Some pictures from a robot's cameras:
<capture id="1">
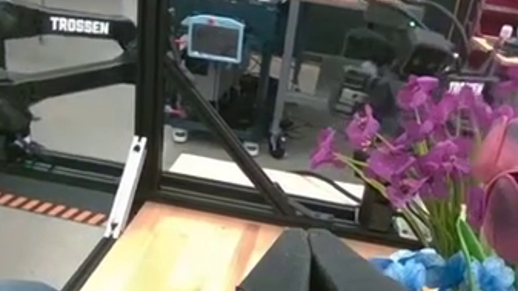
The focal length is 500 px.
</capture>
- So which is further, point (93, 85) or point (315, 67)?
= point (315, 67)
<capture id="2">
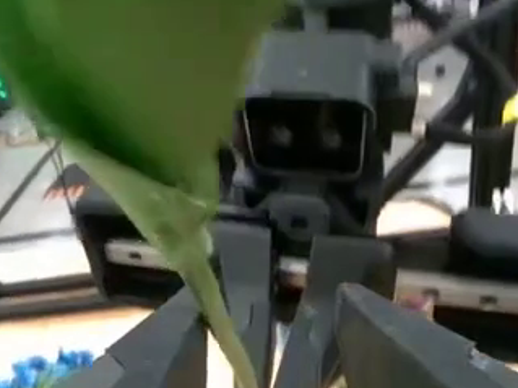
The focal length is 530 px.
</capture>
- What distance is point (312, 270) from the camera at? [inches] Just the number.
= 7.2
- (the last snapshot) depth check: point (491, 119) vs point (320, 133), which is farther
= point (491, 119)
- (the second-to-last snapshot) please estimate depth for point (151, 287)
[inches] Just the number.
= 23.7
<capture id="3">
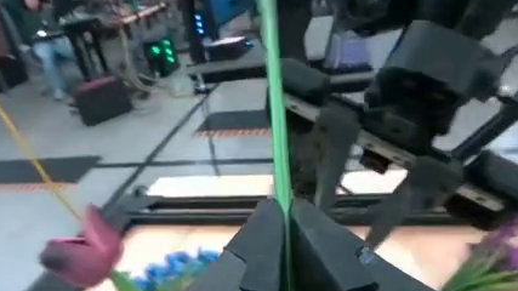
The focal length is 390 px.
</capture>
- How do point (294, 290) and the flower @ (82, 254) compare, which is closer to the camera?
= point (294, 290)
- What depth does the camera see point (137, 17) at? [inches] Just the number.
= 182.9
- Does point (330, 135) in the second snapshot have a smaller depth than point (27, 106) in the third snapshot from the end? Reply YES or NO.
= YES.
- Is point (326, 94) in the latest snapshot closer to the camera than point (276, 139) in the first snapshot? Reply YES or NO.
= YES.
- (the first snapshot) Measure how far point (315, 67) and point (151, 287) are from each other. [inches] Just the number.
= 117.3
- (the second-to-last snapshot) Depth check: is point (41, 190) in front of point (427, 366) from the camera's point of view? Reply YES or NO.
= NO.
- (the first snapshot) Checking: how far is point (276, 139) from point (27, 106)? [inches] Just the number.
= 85.9
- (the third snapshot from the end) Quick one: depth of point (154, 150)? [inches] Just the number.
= 29.7
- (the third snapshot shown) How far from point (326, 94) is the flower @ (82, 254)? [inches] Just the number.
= 7.5
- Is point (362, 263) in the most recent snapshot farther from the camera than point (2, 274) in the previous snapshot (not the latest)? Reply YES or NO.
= NO.
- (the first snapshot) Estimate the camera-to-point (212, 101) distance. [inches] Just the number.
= 118.7
